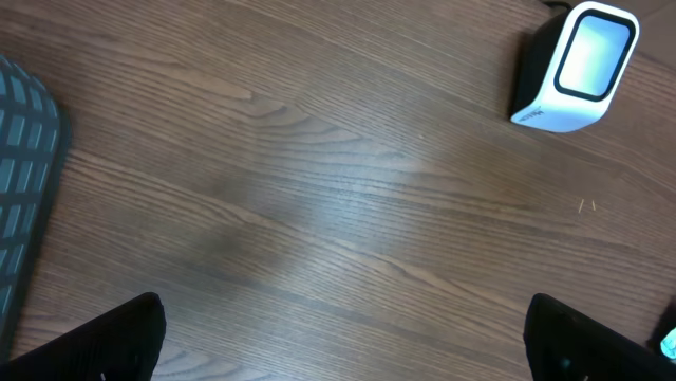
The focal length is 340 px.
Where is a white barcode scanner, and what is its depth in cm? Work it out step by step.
Location: (578, 52)
Edge pixels: (527, 48), (616, 87)
Apparent size = sqrt((616 - 527)^2 + (87 - 48)^2) = 97 px
Actual size: about 10.4 cm
Distance = focal length * actual size / apparent size = 340 * 10.4 / 97 = 36.5 cm
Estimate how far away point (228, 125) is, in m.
0.37
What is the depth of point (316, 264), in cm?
38.6
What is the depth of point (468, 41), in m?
0.42
